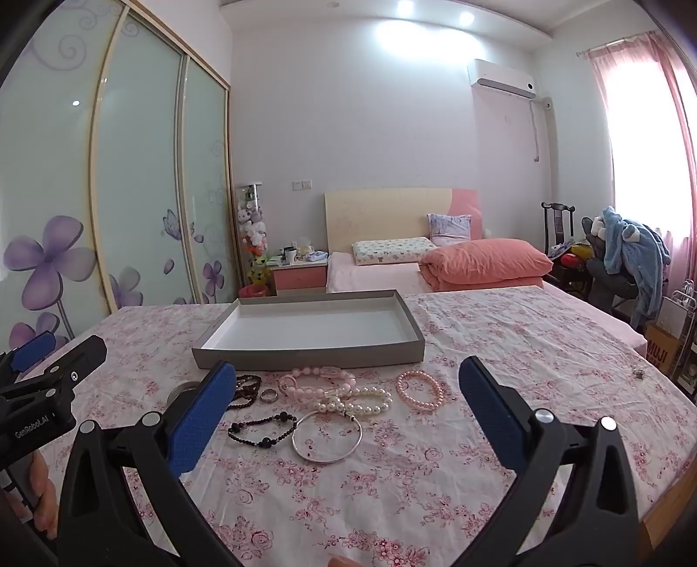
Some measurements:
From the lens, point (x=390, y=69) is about 1.96 metres away.
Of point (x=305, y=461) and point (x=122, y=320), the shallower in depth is point (x=305, y=461).
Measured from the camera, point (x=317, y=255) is 2.29 metres away.
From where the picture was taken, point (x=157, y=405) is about 0.25 metres away.
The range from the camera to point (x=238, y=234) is 2.30 metres.
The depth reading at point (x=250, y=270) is 2.28 metres.
